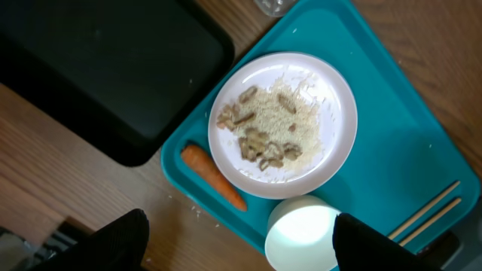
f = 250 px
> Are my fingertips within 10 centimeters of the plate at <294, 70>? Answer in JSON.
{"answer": false}
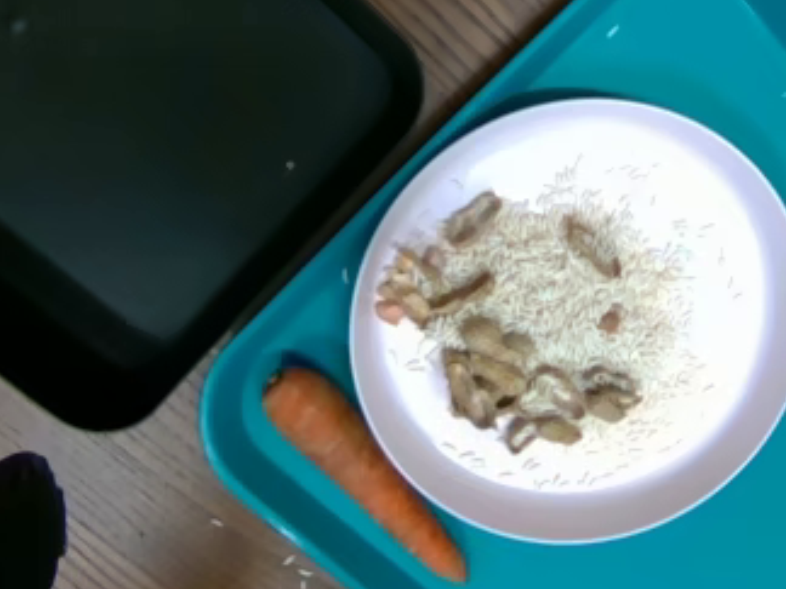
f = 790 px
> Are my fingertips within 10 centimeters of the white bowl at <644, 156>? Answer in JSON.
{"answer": false}
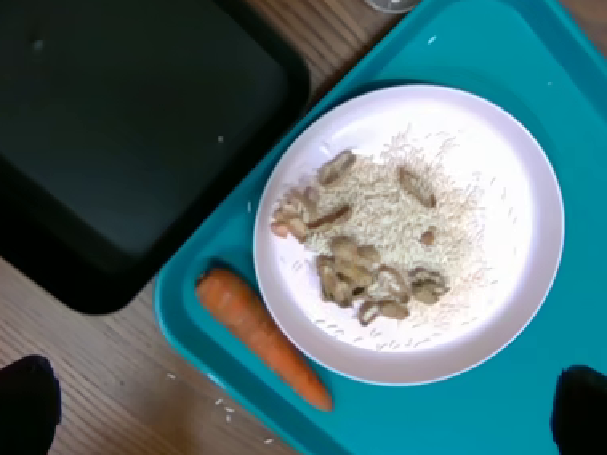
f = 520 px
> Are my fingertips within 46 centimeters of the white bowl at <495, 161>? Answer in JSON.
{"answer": true}
